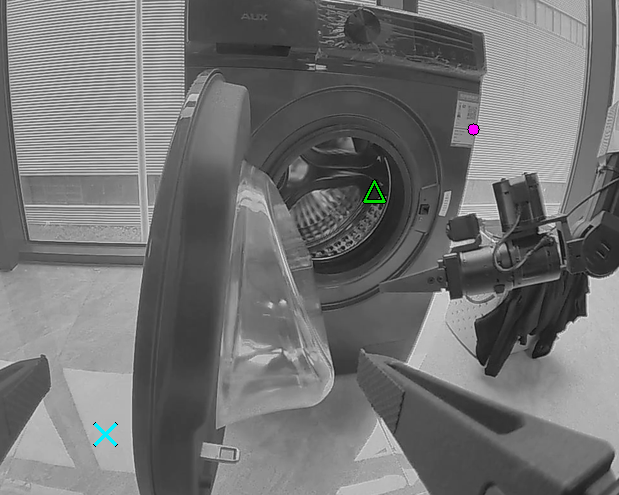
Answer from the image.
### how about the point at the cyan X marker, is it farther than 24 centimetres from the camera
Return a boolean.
True

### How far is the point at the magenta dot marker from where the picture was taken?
67 centimetres

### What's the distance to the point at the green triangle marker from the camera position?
76 centimetres

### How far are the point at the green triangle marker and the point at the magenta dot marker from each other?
25 centimetres

